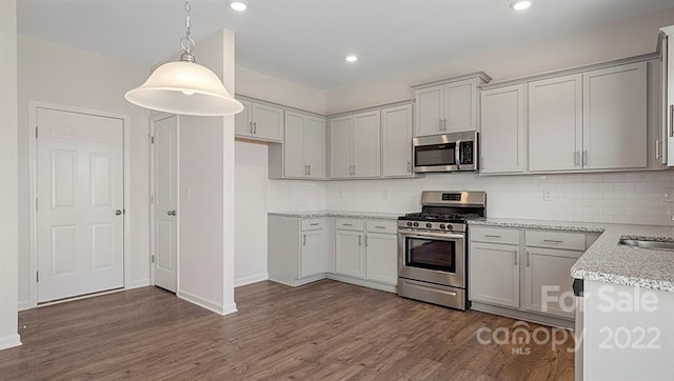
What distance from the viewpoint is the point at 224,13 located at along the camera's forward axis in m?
3.23

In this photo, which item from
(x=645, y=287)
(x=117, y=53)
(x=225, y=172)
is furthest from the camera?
(x=117, y=53)

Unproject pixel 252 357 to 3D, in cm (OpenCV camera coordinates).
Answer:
(-61, 121, 269)

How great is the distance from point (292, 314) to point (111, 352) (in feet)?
4.99

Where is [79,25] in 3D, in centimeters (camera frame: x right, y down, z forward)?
(-244, -156, 351)

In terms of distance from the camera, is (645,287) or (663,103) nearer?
(645,287)

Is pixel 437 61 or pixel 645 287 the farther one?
pixel 437 61

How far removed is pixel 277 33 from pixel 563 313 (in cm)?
367

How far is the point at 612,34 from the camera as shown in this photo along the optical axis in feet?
11.4

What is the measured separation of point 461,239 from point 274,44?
9.22 feet

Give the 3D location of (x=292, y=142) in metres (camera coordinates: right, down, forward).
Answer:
(-0.60, -0.64, 5.00)

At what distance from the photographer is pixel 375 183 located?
17.1 feet

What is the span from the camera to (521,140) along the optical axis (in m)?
3.69

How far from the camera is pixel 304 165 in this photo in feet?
17.0

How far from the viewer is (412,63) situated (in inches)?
180

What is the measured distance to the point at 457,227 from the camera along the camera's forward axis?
12.3ft

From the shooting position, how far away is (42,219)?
3898mm

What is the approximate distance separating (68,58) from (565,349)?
5.51 m

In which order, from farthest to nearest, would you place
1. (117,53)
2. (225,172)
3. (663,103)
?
(117,53) → (225,172) → (663,103)

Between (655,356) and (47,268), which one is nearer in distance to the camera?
(655,356)

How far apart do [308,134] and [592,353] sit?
4282 millimetres

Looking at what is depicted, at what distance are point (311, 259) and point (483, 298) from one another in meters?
2.11

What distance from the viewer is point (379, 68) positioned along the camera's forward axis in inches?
189
